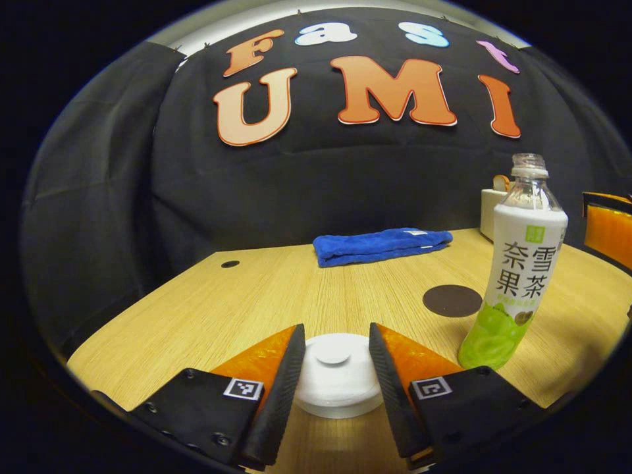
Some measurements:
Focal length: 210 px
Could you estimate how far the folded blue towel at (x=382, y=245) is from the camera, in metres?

0.508 m.

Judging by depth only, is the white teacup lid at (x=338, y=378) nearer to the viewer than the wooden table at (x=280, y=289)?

Yep.

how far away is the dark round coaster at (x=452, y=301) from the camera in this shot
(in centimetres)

26.8 cm.

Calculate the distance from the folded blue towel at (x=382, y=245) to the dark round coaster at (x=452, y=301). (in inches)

10.3 in.

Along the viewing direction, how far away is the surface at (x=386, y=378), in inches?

2.9 in.

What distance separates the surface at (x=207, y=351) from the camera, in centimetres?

22.5 cm.

